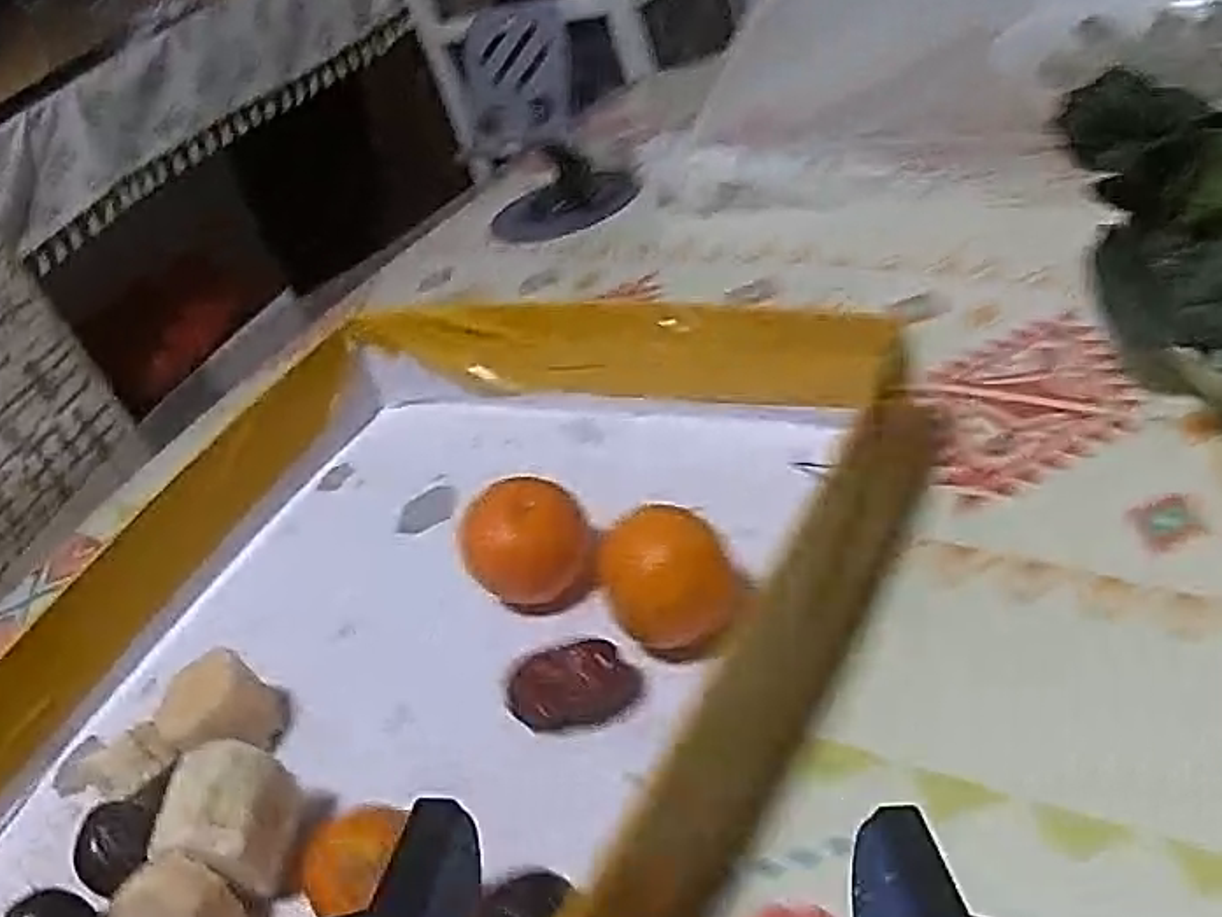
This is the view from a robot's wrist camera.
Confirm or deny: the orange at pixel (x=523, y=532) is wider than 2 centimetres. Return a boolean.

True

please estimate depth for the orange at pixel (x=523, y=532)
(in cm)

The orange at pixel (x=523, y=532) sits about 29.5 centimetres away.

